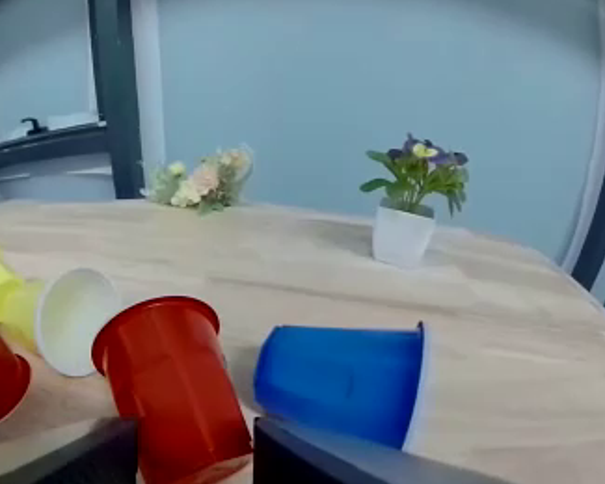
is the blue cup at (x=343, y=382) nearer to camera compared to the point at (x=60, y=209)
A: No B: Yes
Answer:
B
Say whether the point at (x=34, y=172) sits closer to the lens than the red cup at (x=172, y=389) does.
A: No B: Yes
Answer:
A
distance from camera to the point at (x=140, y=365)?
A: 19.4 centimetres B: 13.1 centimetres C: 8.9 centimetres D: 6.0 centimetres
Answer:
C
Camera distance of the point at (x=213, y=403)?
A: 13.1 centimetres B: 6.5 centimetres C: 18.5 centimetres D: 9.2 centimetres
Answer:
D
